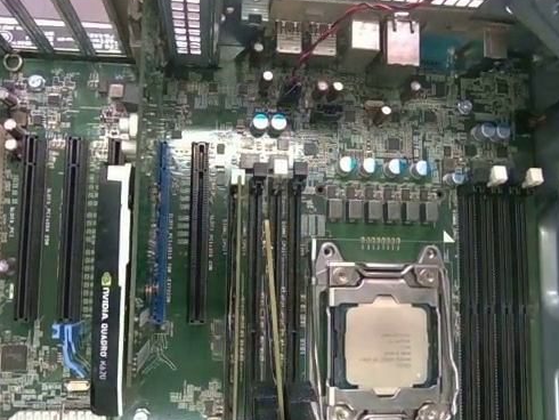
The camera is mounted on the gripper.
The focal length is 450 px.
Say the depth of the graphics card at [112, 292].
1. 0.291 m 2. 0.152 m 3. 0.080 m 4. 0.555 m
2
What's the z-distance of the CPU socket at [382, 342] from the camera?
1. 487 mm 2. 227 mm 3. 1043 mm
2
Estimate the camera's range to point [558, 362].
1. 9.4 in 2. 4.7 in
1
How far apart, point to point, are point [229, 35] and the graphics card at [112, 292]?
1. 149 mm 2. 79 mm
1
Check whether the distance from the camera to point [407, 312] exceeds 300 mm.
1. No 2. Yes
1
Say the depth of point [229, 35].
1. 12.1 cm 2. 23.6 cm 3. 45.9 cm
2
